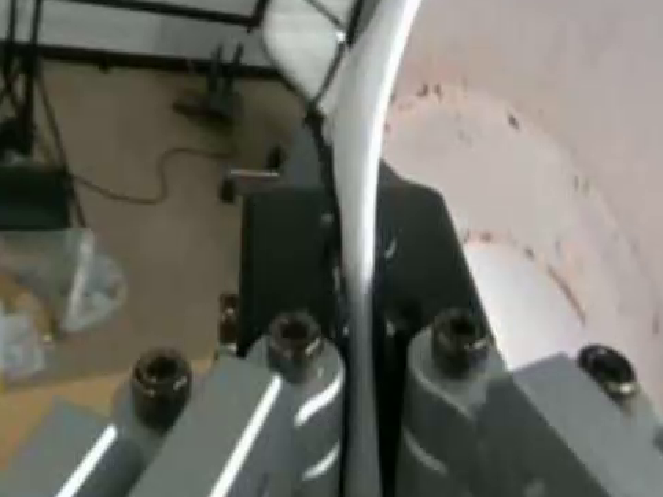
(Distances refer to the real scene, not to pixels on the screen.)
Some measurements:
Q1. Please compute the straight-line distance between the spot at pixel column 103, row 320 and the spot at pixel column 62, row 80.
A1. 1.15 meters

Q2. How much extra distance from the camera does the spot at pixel column 62, row 80 have compared with the spot at pixel column 26, row 172?
A2. 0.76 meters

Q3. Measure the spot at pixel column 39, row 343 to the spot at pixel column 26, row 172, straight line.
A3. 0.50 meters

Q4. I'd like the distance from the camera to the spot at pixel column 39, row 343.
A4. 1.64 meters

